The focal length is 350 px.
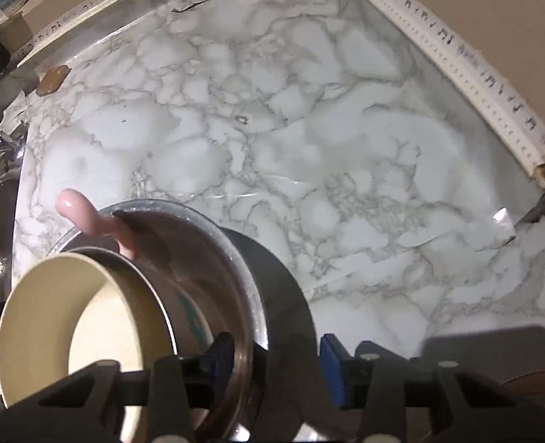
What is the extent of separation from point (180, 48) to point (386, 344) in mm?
383

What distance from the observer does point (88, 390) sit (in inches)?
2.94

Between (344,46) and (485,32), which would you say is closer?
(485,32)

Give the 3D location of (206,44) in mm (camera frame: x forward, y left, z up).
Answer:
(378, 77, 209)

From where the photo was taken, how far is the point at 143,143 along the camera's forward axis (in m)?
0.32

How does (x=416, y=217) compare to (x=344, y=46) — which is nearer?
(x=416, y=217)

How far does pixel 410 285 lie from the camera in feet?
0.70

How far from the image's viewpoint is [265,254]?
244 mm

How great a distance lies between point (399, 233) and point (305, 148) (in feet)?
0.33

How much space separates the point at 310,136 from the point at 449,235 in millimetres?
132

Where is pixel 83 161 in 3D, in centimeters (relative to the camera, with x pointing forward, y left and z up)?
(33.8, 20.0, 6.7)

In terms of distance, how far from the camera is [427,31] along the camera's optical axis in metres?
0.23

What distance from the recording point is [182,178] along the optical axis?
29.1cm

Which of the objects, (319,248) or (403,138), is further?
(403,138)

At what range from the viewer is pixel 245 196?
0.27m

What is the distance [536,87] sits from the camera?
15.5 centimetres

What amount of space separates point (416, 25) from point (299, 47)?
132 mm
